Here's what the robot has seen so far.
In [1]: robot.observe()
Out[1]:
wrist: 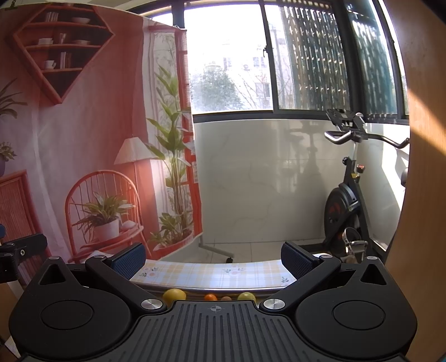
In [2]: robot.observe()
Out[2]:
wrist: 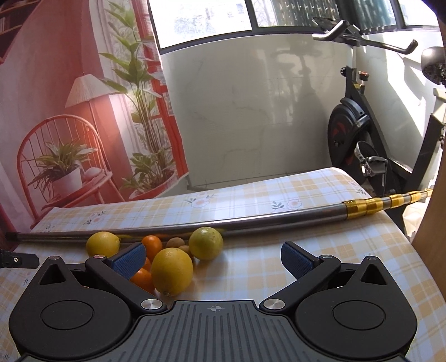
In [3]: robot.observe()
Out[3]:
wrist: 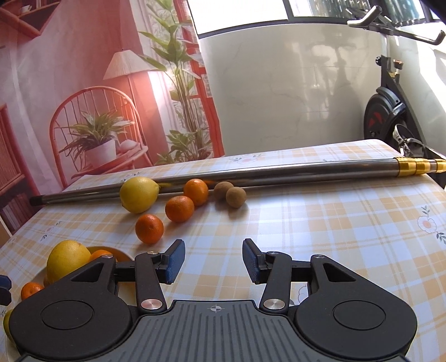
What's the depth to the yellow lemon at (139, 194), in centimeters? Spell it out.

Twenty-nine centimetres.

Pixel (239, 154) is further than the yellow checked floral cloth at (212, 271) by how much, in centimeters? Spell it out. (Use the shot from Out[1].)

Eighty-five centimetres.

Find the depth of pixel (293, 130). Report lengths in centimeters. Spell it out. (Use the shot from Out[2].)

One hundred twenty-eight centimetres.

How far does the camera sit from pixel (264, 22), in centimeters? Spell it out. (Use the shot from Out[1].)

One hundred twenty-three centimetres.

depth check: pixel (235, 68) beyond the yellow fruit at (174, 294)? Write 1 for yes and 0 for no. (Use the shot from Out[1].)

1

